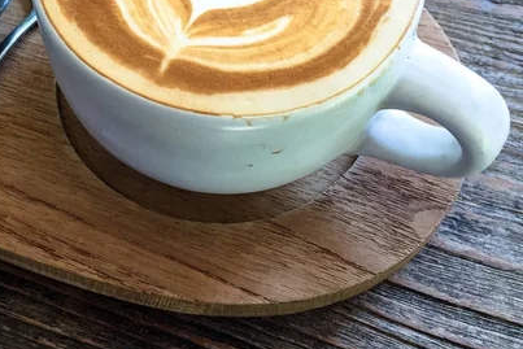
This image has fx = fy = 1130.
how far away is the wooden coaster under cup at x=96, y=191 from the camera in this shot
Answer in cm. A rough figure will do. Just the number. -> 35
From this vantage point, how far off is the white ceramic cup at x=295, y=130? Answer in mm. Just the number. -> 299
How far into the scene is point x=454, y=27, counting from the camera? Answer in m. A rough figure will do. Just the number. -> 0.40
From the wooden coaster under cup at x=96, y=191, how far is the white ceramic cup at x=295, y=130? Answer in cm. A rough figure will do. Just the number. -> 7
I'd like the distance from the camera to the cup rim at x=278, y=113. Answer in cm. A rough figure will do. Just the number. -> 29
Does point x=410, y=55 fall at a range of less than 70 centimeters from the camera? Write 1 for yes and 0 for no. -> 1
